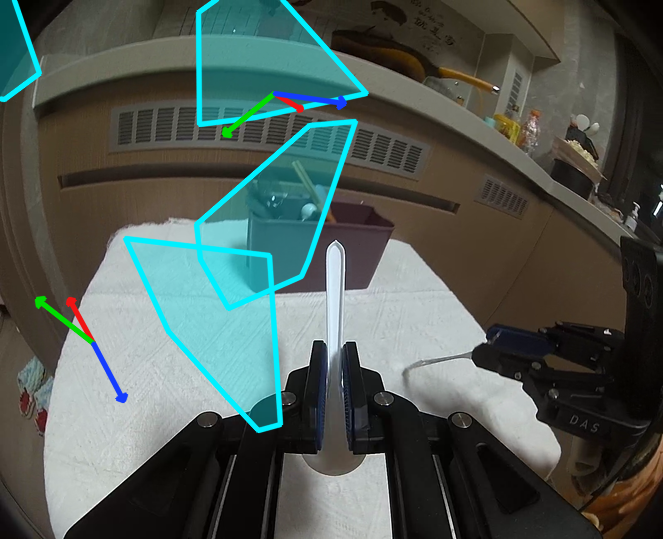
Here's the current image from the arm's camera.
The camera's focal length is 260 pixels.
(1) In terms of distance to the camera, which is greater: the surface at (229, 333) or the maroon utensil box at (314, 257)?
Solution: the maroon utensil box at (314, 257)
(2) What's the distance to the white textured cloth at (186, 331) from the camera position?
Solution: about 24.0 centimeters
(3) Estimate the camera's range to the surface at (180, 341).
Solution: about 22.8 centimeters
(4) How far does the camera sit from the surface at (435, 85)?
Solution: about 81.5 centimeters
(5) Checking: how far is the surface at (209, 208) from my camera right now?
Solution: about 39.9 centimeters
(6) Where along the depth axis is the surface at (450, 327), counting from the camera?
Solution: about 35.9 centimeters
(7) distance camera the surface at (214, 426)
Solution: about 6.3 centimeters
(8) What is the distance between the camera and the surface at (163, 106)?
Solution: about 25.8 centimeters
